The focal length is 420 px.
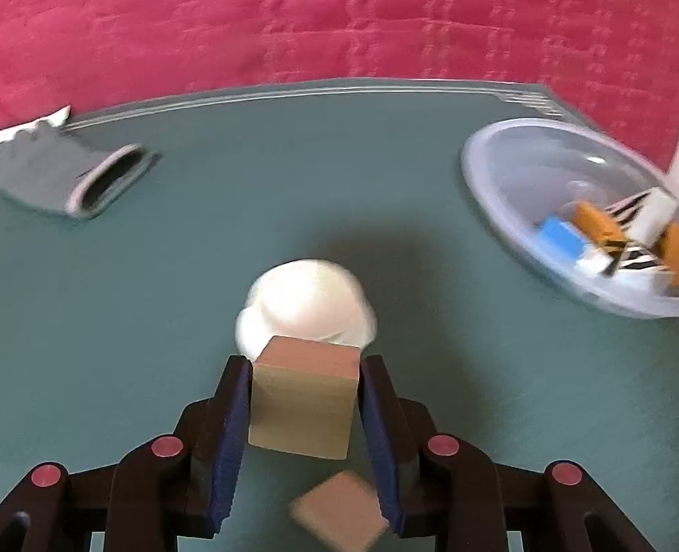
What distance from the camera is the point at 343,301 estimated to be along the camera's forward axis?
0.194m

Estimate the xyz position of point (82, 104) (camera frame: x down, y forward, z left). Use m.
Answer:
(-0.200, 0.387, 0.299)

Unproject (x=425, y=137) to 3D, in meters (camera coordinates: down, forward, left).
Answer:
(-0.125, 0.359, -0.080)

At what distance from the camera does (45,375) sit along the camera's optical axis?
0.572ft

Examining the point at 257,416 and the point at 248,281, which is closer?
the point at 257,416

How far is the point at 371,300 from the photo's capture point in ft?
0.738

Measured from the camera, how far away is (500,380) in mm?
192

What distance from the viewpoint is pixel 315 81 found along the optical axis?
17.45 inches

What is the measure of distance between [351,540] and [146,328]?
5.77 inches

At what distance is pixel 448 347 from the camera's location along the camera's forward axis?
0.672 ft

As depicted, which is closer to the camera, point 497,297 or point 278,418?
point 278,418

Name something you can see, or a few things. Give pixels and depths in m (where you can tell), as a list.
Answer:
- grey glove [71, 183]: 0.264 m
- clear plastic bowl [496, 183]
- pale wooden cube [302, 399]: 0.112 m
- white round lid [307, 308]: 0.192 m

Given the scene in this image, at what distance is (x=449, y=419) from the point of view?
17.8 centimetres

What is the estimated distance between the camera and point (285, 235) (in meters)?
0.258

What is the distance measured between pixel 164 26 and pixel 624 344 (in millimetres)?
503

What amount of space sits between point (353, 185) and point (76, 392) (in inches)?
8.93

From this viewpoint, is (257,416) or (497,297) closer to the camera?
(257,416)
